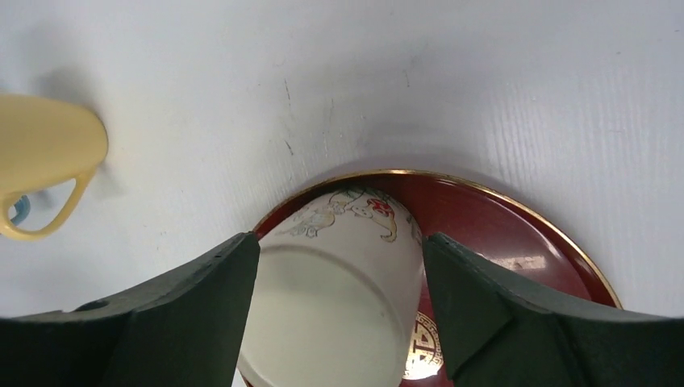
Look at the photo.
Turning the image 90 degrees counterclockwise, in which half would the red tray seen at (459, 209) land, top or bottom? Top.
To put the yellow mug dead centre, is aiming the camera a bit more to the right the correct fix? No.
